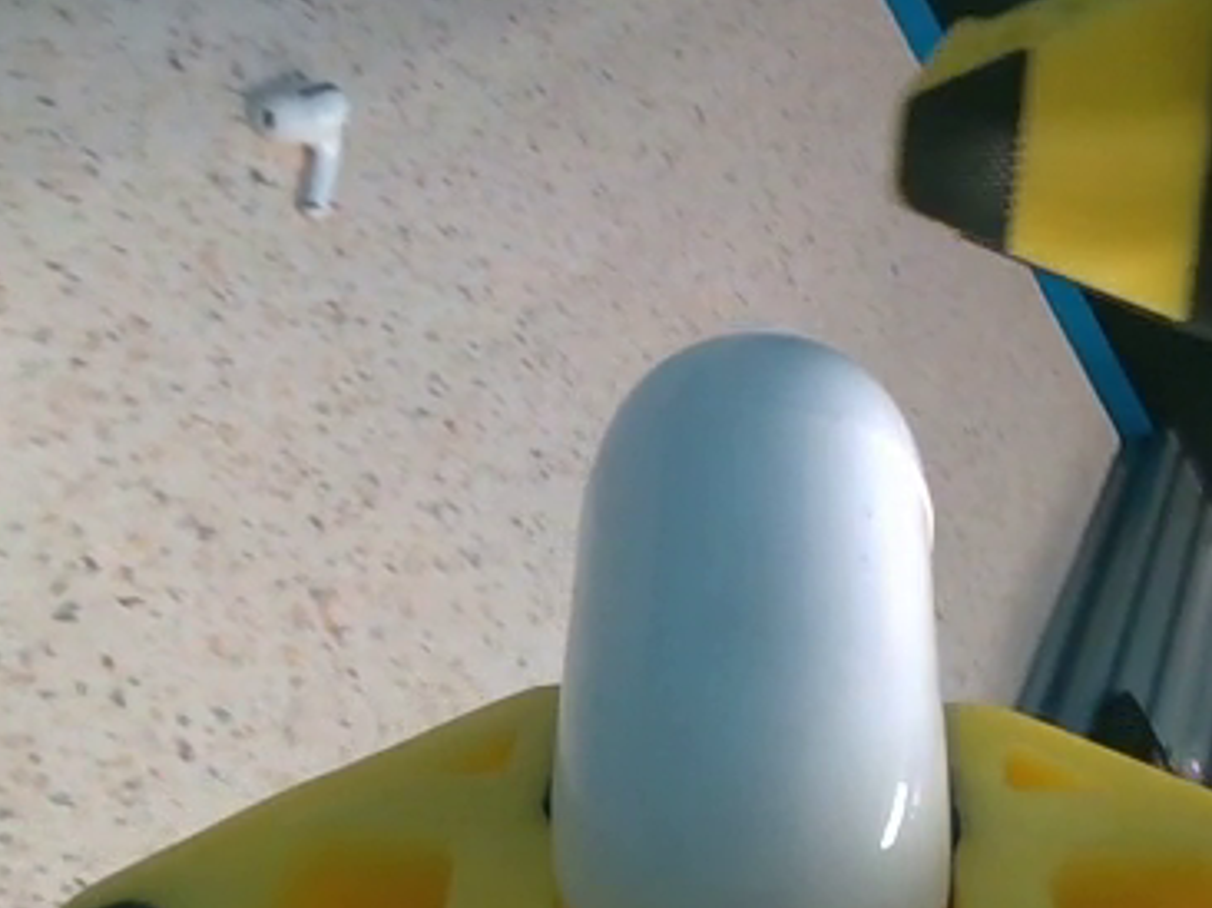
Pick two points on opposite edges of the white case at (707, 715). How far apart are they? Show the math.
Actual span ≈ 2.0 cm
Edge pixels: (557, 715), (945, 715)
Apparent span = 945 - 557 = 388 px
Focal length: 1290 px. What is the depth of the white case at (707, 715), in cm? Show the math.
Distance from the camera = focal length × actual span / apparent span = 1290 × 2.0 / 388 = 6.6 cm
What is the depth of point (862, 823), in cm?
6.0
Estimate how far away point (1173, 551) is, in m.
0.660
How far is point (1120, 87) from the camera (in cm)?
18.7
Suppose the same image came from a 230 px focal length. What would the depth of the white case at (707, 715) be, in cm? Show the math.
Distance from the camera = focal length × actual span / apparent span = 230 × 2.0 / 388 = 1.2 cm
